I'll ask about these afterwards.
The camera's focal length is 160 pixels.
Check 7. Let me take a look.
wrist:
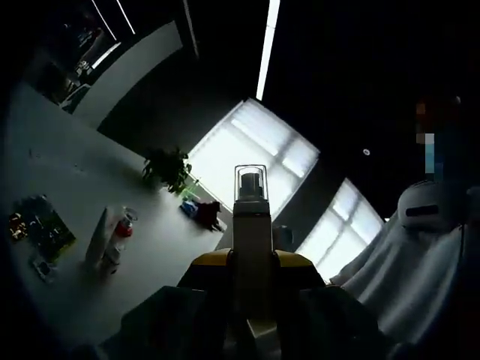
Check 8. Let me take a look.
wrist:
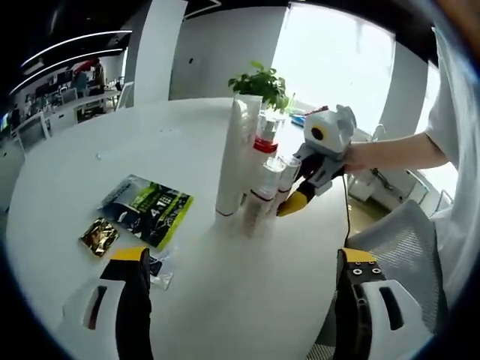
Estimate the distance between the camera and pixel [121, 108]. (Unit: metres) It's about 1.25 m away.
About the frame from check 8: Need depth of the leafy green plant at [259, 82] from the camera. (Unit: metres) Approximately 0.80 m.
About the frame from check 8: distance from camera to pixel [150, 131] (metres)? About 0.48 m.
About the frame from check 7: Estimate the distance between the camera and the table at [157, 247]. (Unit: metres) It's about 0.49 m away.
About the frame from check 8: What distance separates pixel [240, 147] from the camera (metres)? 0.16 m, roughly.
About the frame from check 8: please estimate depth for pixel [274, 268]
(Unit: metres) Roughly 0.20 m from the viewpoint.
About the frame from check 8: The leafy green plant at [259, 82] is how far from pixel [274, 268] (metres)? approx 0.92 m
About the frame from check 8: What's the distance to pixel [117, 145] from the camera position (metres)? 0.36 m.
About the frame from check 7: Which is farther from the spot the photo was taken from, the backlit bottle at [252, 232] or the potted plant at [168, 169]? The potted plant, I'd say.
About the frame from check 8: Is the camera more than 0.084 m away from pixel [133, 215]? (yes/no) yes
